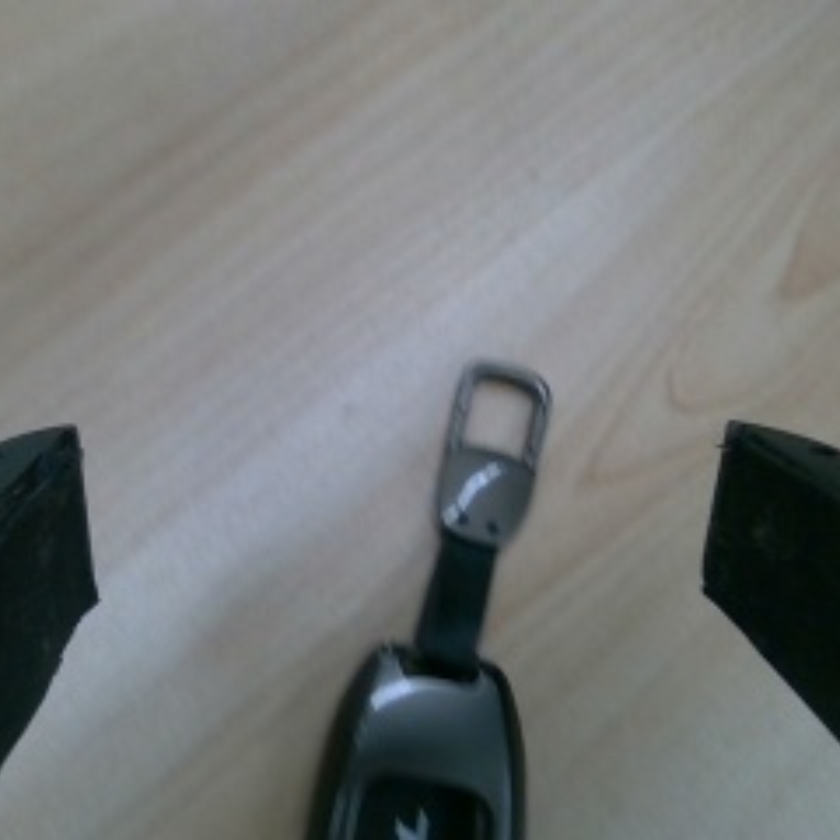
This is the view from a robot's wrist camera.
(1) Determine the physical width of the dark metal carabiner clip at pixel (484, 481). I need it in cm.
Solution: Around 2.2 centimeters across.
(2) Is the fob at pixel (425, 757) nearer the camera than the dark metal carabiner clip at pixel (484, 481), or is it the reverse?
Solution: The fob, by the look of it.
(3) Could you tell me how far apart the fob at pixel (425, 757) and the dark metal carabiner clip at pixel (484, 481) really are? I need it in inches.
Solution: Just about 2.4 inches.
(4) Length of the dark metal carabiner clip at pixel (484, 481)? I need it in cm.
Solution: close to 4.4 centimeters
